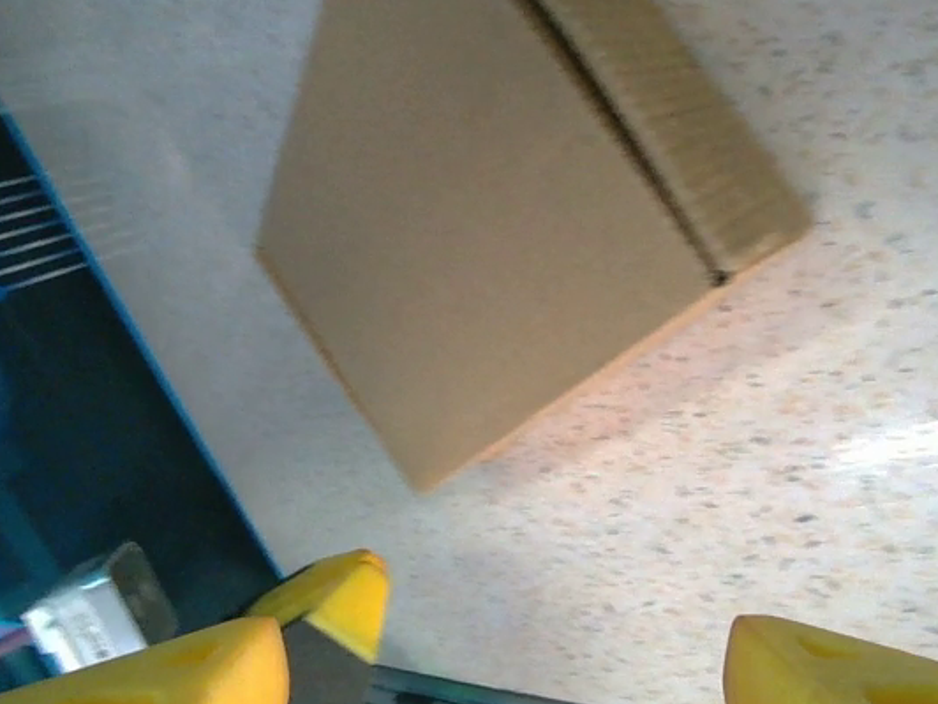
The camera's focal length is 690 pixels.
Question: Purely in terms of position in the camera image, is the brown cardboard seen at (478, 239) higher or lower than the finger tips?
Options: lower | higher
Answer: higher

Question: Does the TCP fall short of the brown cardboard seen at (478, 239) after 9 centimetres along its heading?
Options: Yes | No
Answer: Yes

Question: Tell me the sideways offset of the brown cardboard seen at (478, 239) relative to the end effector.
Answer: 0.7 centimetres left.

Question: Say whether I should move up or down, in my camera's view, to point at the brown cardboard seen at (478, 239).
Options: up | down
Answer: up

